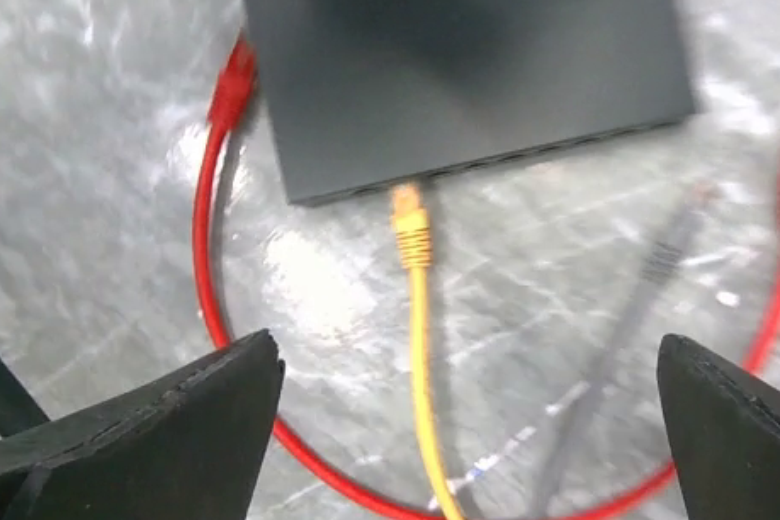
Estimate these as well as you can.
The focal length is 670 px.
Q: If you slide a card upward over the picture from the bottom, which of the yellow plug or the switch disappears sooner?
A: the yellow plug
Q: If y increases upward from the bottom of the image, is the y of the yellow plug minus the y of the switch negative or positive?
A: negative
